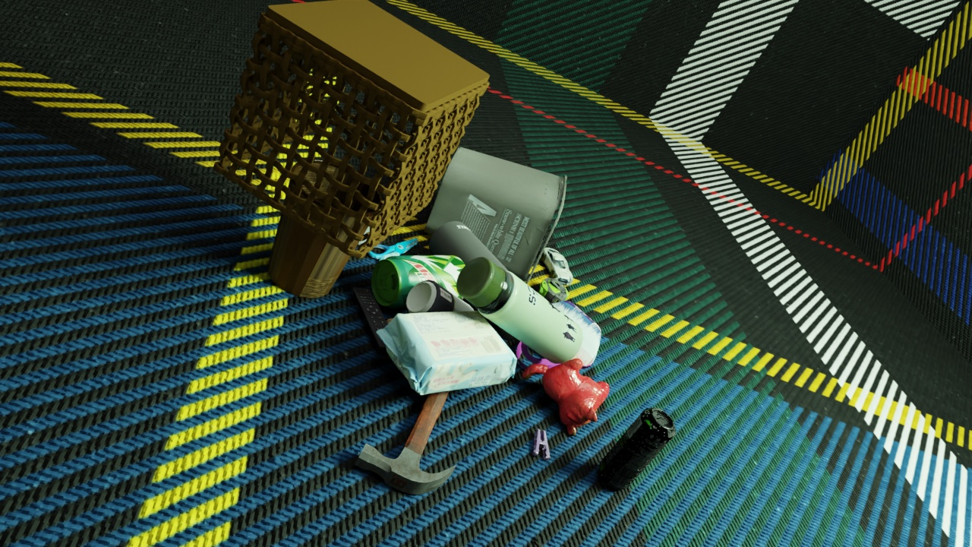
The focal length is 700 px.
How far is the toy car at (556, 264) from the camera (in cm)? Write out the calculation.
Opposite edges: (544, 247), (568, 285)
Physical size across the view: about 9.4 cm
Apparent size = sqrt((568 - 544)^2 + (285 - 247)^2) = 45 px
Depth = focal length * physical size / apparent size = 700 * 9.4 / 45 = 146.2 cm
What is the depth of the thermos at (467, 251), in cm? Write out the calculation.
Opposite edges: (429, 238), (515, 340)
Physical size across the view: about 22.9 cm
Apparent size = sqrt((515 - 429)^2 + (340 - 238)^2) = 133 px
Depth = focal length * physical size / apparent size = 700 * 22.9 / 133 = 120.5 cm
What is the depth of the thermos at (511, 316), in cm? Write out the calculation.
Opposite edges: (462, 269), (578, 354)
Physical size across the view: about 21.5 cm
Apparent size = sqrt((578 - 462)^2 + (354 - 269)^2) = 144 px
Depth = focal length * physical size / apparent size = 700 * 21.5 / 144 = 104.5 cm
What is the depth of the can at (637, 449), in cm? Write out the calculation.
Opposite edges: (667, 414), (602, 485)
Physical size across the view: about 13.6 cm
Apparent size = sqrt((667 - 602)^2 + (485 - 414)^2) = 96 px
Depth = focal length * physical size / apparent size = 700 * 13.6 / 96 = 99.2 cm
